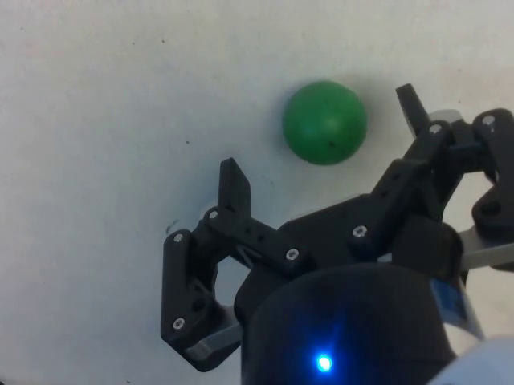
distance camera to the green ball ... 24cm
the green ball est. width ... 4cm
